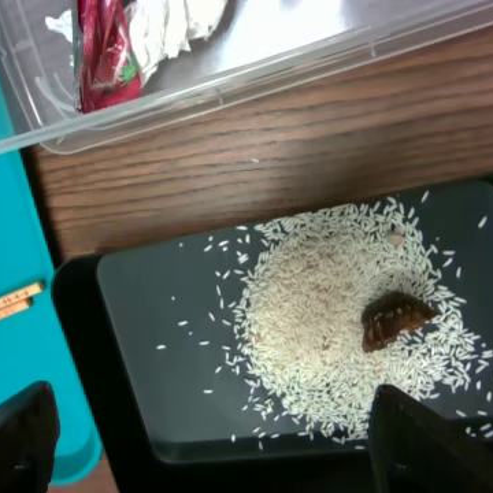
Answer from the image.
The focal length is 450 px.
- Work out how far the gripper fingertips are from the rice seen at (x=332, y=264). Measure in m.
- 0.187 m
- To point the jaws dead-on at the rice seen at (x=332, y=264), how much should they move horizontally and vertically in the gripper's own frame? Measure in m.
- right by 0.071 m / down by 0.050 m
